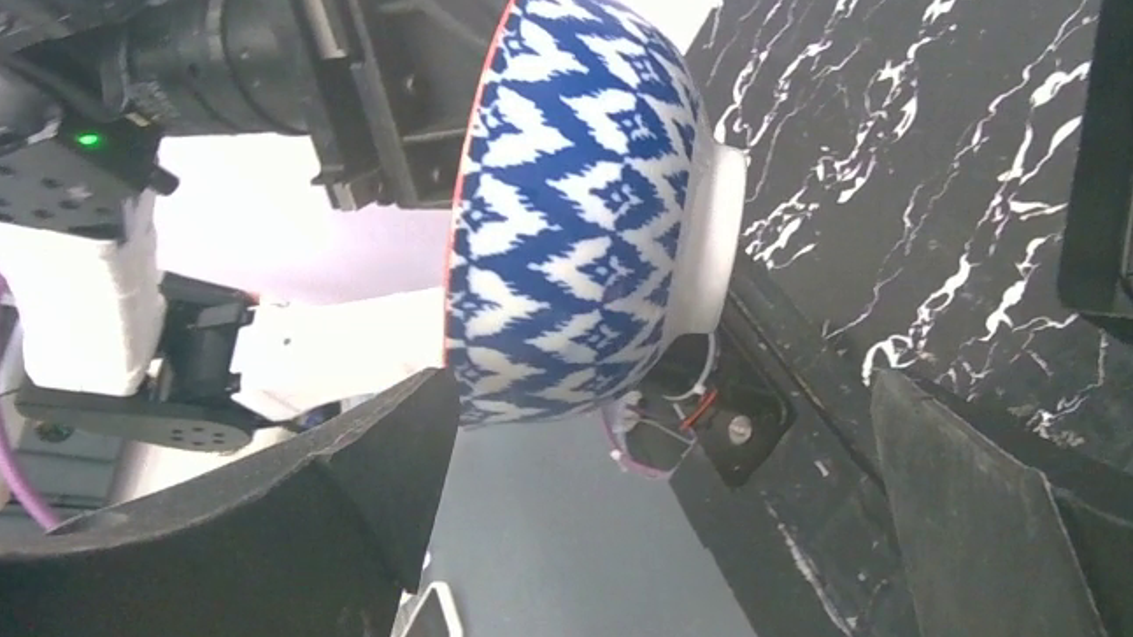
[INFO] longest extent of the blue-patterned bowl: 4 in
